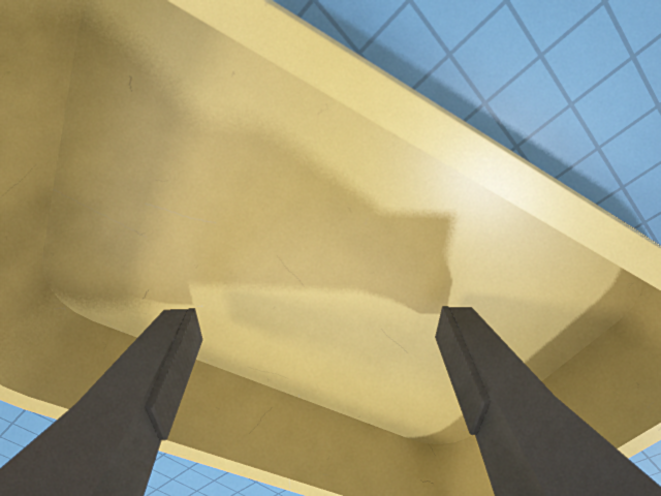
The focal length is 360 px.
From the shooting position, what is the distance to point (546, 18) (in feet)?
0.27

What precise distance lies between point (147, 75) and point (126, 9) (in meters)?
0.01

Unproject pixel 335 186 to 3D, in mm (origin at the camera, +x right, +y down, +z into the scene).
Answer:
(1, -17, 99)

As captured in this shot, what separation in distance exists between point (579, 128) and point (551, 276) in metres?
0.04

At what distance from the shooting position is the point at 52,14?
0.237 ft

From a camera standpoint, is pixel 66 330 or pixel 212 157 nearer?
pixel 212 157

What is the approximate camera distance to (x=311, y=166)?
0.10 m

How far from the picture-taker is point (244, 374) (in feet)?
0.45

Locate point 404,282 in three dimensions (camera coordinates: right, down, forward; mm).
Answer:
(23, 11, 114)

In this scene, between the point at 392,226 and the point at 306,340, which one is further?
the point at 306,340

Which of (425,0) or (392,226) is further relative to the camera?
(392,226)

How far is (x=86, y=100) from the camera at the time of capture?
0.09m

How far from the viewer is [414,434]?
0.15 m

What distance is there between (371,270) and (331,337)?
0.03 metres

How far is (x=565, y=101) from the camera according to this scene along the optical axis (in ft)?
0.29

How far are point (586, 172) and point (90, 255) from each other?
14.6 centimetres

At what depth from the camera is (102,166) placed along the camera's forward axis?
0.10 m

